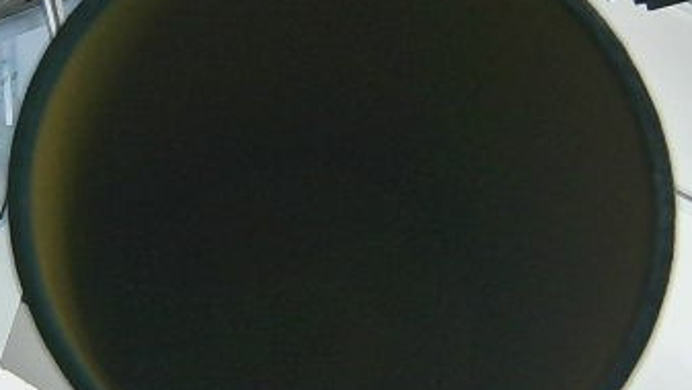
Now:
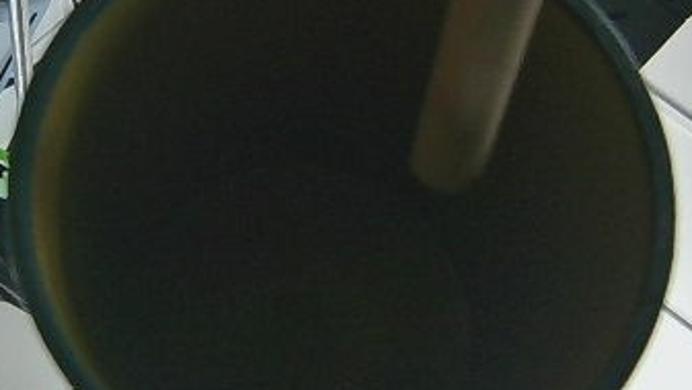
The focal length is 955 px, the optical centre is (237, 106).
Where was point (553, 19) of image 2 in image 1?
on the gripper
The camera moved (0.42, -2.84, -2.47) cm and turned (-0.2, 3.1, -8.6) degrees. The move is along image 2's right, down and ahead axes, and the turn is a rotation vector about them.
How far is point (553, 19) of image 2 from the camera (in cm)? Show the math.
In image 1: it moves with the camera, so can't triangulate
Depth by eye ≈ 11.2 cm
